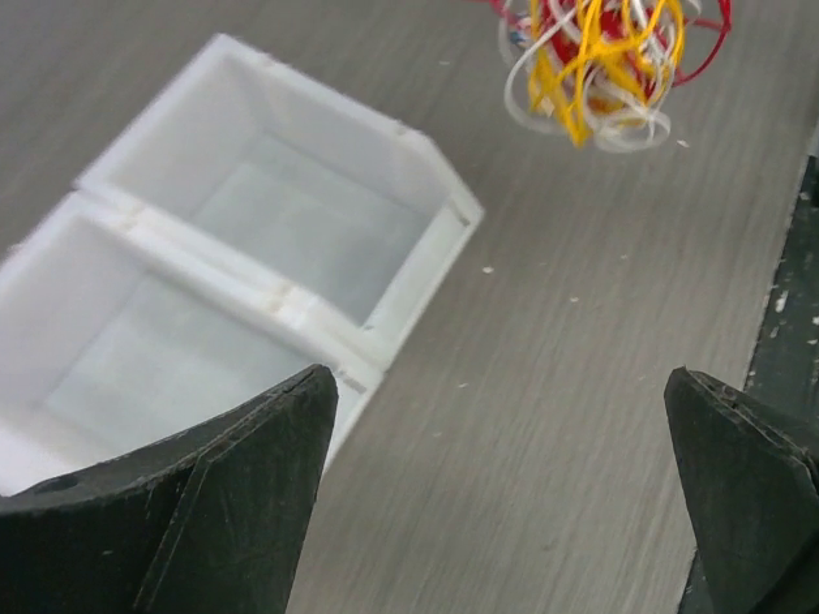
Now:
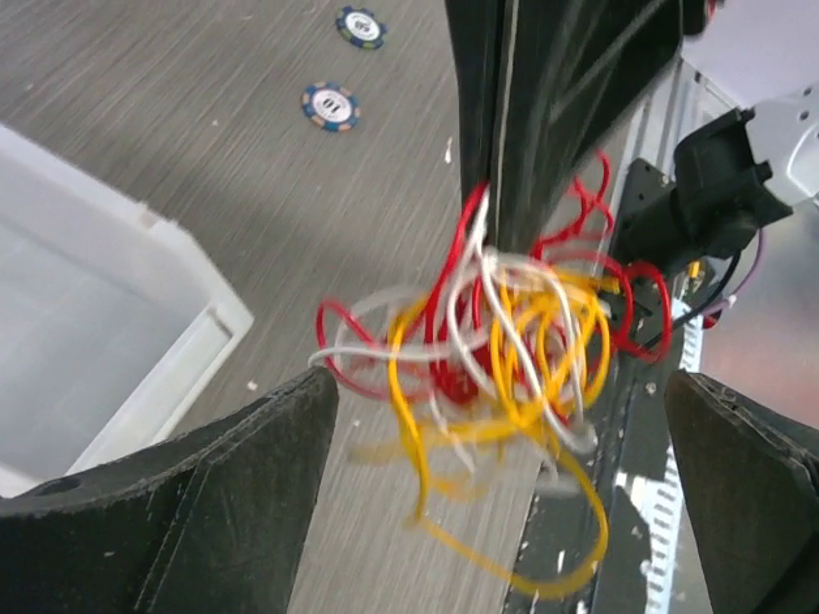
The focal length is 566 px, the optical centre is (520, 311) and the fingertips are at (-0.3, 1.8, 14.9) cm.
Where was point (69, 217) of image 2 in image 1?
[354, 138]
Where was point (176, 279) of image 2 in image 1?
[423, 180]
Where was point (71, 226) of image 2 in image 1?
[355, 146]
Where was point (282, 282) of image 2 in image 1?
[506, 183]
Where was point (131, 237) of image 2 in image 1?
[390, 149]
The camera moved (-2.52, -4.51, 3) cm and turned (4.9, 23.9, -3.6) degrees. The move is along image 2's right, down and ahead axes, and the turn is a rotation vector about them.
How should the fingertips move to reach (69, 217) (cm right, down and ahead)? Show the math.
Match in image 1: (354, 138)
Lens distortion: small
With the camera's turn undone = (354, 138) rotated by (-4.9, -23.9, 3.6) degrees = (65, 134)
Shift in y = 134 - 217 = -83 px
Pixels from centre = 134 - 311 = -177 px
Depth = (focal length * move down - pixels from centre * move ahead) / shift = (566 * (-4.51) - (-177) * 3) / (-83) = (-2552.66 - (-531)) / (-83) = -2021.66 / (-83) = 24.4 cm
Right of the camera ~ -19.7 cm
Down from the camera ~ -4.1 cm
Offset = (right, down, depth) - fingertips = (-19.7, -4.1, 24.4) - (-0.3, 1.8, 14.9) = (-19.4, -5.9, 9.5) cm
Between the fingers? no
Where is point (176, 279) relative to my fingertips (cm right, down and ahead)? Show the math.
Match in image 1: (423, 180)
Lens distortion: small
With the camera's turn undone = (423, 180) rotated by (-4.9, -23.9, 3.6) degrees = (158, 197)
Shift in y = 197 - 279 = -82 px
Pixels from centre = 197 - 311 = -114 px
Depth = (focal length * move down - pixels from centre * move ahead) / shift = (566 * (-4.51) - (-114) * 3) / (-82) = (-2552.66 - (-342)) / (-82) = -2210.66 / (-82) = 27.0 cm
Right of the camera ~ -16.6 cm
Down from the camera ~ -1.6 cm
Offset = (right, down, depth) - fingertips = (-16.6, -1.6, 27.0) - (-0.3, 1.8, 14.9) = (-16.3, -3.4, 12.1) cm
Between the fingers? no
